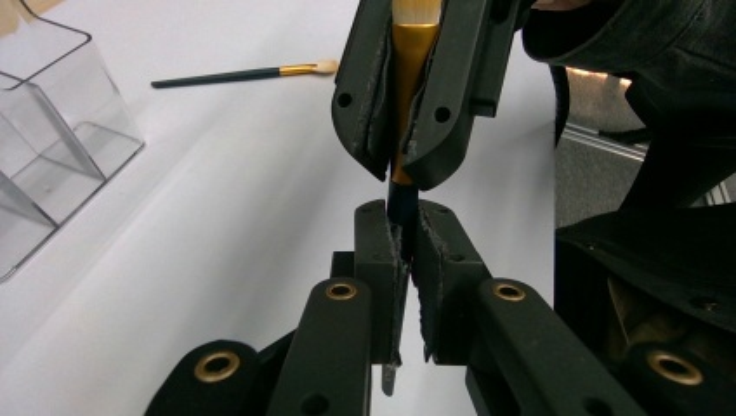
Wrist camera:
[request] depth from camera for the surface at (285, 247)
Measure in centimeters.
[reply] 24.6 cm or so.
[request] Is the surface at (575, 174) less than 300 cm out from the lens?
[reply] yes
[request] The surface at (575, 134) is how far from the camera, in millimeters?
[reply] That's 1239 mm.
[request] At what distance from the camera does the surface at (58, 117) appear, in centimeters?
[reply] Close to 21.1 cm.
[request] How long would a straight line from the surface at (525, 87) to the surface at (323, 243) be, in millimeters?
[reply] My estimate is 265 mm.
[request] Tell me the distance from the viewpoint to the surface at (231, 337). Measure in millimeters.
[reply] Somewhere near 210 mm.
